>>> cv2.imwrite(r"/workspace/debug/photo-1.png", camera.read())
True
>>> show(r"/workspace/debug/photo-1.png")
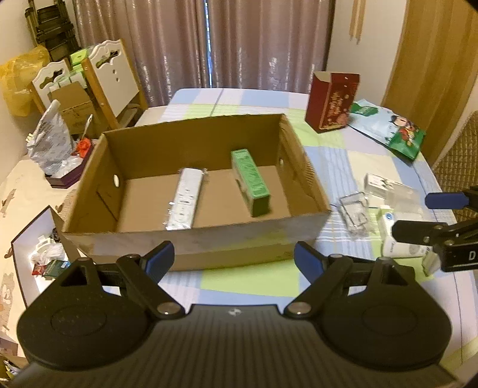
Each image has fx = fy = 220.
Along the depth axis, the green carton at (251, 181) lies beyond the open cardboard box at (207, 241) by eleven centimetres.
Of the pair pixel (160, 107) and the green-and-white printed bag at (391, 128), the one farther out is pixel (160, 107).
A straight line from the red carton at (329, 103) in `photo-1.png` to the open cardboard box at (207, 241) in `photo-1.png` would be forty-three centimetres long.
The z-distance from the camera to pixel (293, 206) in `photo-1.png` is thirty-seven centimetres.
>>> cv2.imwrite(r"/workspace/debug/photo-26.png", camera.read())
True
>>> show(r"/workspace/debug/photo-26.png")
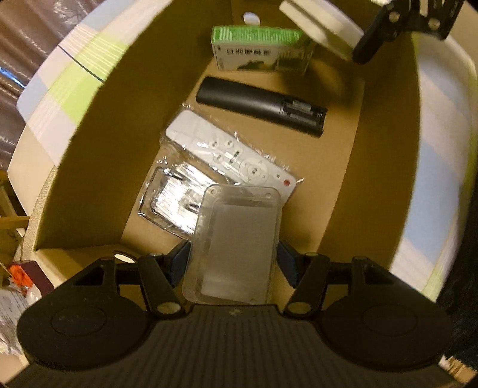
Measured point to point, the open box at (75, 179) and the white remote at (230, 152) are fifteen centimetres apart.
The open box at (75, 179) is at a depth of thirteen centimetres.
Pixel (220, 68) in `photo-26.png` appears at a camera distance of twenty-five centimetres.
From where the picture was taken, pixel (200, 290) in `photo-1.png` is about thirty centimetres away.
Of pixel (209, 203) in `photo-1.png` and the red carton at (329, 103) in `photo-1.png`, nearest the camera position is pixel (209, 203) in `photo-1.png`.
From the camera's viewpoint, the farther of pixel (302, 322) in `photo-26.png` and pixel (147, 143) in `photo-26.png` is pixel (147, 143) in `photo-26.png`.
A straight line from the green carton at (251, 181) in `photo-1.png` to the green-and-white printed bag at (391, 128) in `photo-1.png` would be forty-five centimetres long.
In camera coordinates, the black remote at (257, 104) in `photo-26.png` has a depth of twenty-four centimetres.
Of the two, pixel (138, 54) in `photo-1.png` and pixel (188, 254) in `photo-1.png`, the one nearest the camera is pixel (188, 254) in `photo-1.png`.
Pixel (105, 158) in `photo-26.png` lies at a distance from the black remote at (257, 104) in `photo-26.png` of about seventeen centimetres.
